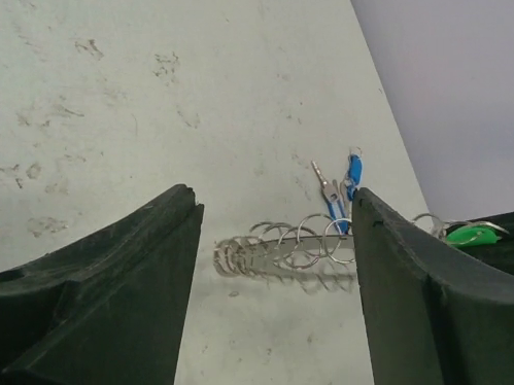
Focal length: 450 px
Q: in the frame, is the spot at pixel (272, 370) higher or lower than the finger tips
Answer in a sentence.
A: In the frame, the spot at pixel (272, 370) appears lower than the finger tips.
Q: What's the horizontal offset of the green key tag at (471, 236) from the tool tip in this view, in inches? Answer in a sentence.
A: Measured sideways from the fingers, the position of the green key tag at (471, 236) is 3.6 inches to the right.
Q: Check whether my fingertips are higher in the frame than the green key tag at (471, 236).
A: Yes.
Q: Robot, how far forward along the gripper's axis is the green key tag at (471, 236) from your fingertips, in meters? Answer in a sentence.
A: Only counting the approach direction, the green key tag at (471, 236) is forward of the fingertip plane by 0.019 meters.
